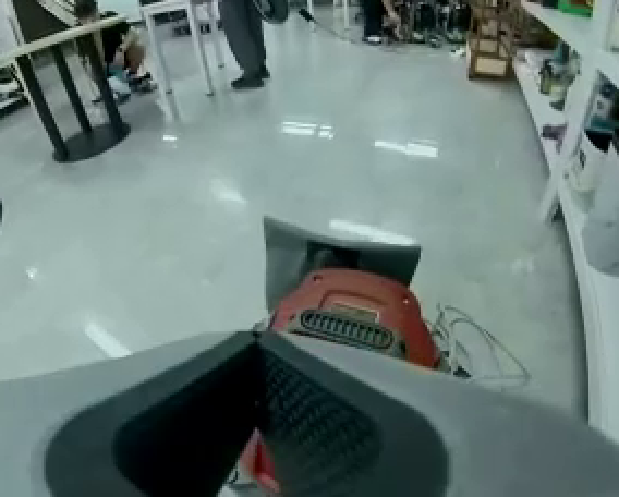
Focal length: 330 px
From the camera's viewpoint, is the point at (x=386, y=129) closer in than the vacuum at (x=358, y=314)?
No.
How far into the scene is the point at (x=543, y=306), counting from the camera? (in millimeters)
865 millimeters.
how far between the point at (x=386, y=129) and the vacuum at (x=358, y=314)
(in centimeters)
142.9 centimeters.
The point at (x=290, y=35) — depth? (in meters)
3.480 meters.
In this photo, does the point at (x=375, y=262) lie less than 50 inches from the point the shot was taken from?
Yes.
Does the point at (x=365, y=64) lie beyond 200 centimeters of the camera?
Yes.
